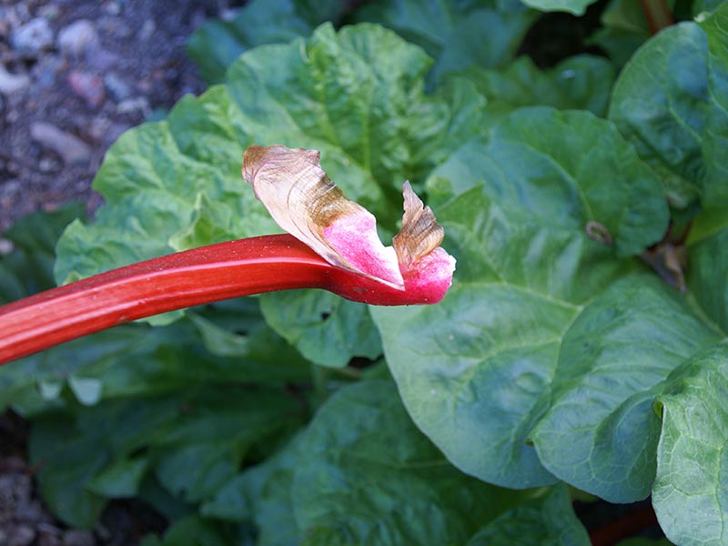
[request] will need to grip the brown withered leaf located at x=298, y=195, how wide is it
[reply] 0.027 m
[request] Tell me how wide the large crinkled leaf located at x=274, y=108 is.
[reply] 0.237 m
[request] Estimate the physical length of the pebble located at x=60, y=143 from the picture.
[reply] 0.048 m
[request] Which is further off, the brown withered leaf located at x=298, y=195 or the pebble located at x=60, y=143?
[reply] The pebble
